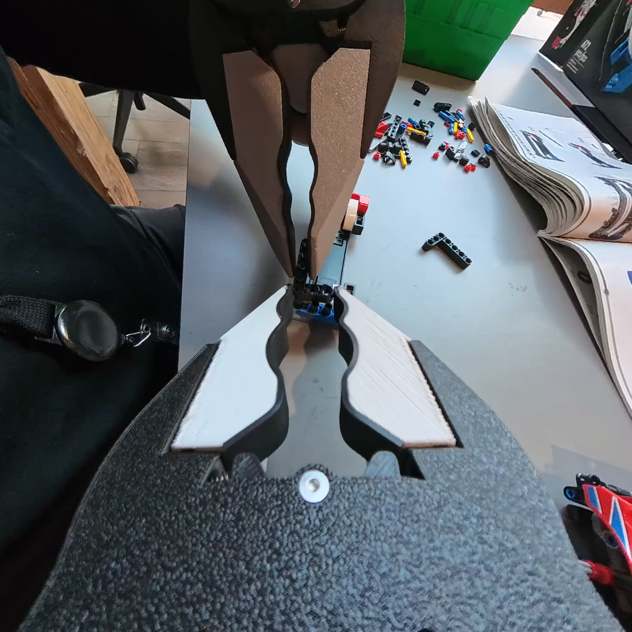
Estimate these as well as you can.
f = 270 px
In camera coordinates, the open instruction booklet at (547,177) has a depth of 27 centimetres.
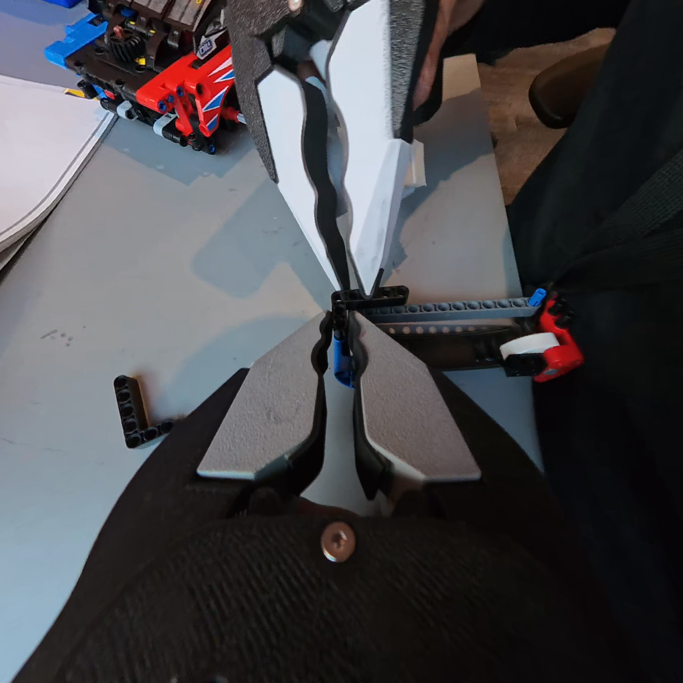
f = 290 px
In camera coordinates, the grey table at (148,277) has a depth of 18 centimetres.
